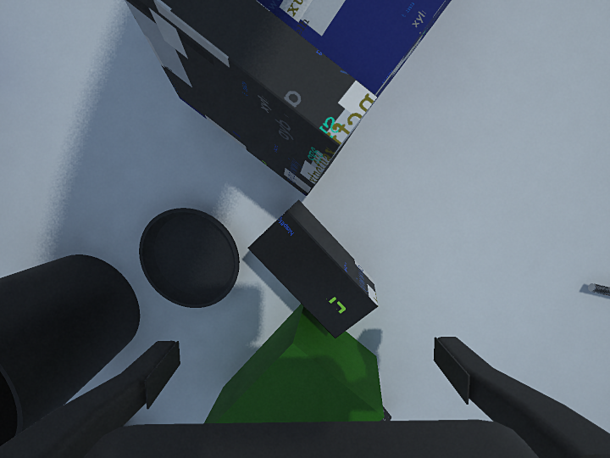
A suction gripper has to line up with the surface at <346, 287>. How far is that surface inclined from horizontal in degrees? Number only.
0

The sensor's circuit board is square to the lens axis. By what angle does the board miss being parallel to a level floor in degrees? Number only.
16

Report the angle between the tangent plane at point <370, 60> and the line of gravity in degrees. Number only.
90

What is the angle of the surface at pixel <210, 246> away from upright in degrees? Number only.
90

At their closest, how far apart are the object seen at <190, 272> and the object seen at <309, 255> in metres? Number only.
0.02

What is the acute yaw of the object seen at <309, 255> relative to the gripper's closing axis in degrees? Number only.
47

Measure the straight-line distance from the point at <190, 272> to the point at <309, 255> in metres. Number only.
0.10

